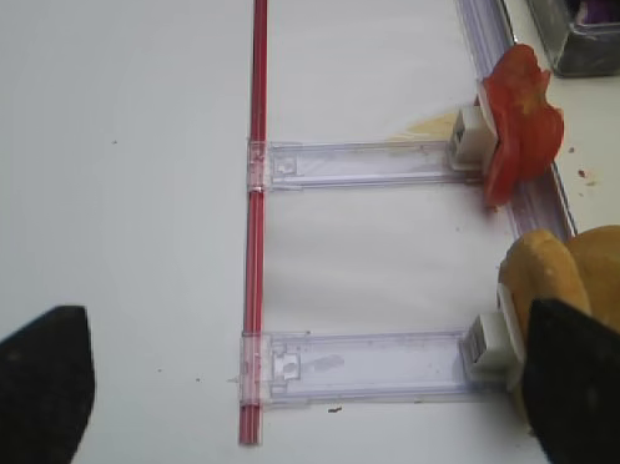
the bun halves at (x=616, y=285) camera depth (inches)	11.1
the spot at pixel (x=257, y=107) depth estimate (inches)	17.0
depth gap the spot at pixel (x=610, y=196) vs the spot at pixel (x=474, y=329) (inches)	2.8
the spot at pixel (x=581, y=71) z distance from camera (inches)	17.0
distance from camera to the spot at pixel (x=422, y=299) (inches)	13.9
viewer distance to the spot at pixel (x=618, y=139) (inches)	16.0
